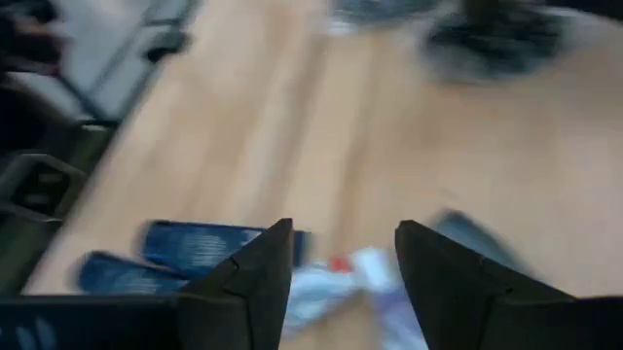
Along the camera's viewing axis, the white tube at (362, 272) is 171 millimeters out.
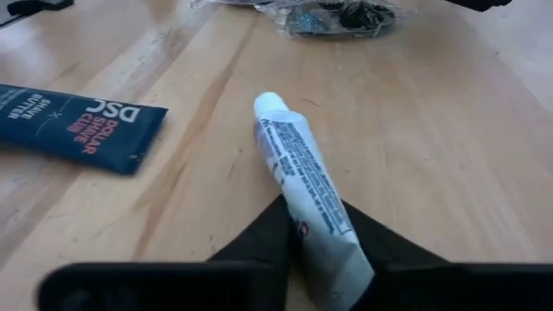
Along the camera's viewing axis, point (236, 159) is 128 millimeters out.
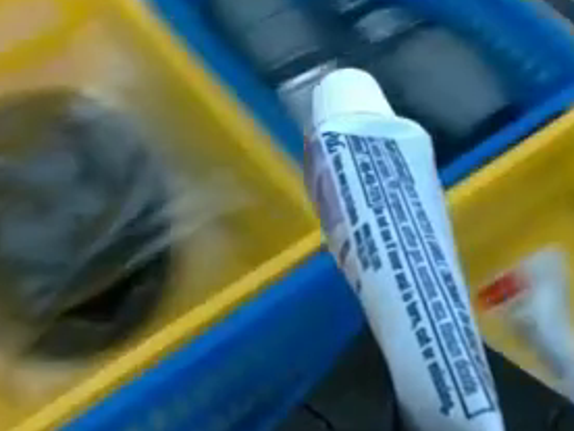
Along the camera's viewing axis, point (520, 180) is 215 millimeters out.
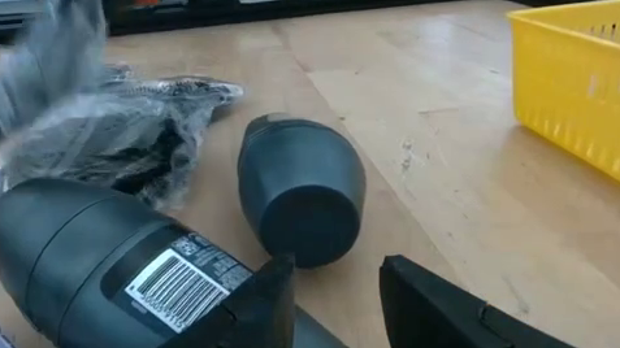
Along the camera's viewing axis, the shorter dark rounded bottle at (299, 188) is 124 millimeters out.
